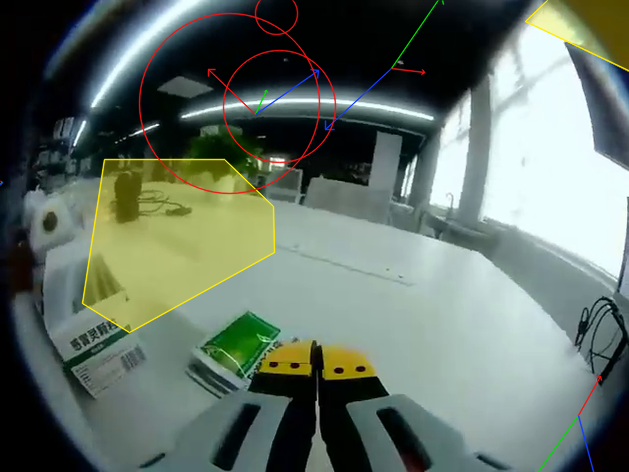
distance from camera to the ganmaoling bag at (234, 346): 0.4 feet
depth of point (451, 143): 8.5 feet
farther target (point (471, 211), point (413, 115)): point (413, 115)
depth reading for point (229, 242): 1.3 feet
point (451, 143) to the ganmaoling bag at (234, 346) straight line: 11.9 feet
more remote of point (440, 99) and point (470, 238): point (440, 99)
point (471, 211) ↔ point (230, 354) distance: 7.7 feet
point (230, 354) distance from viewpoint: 0.4 feet
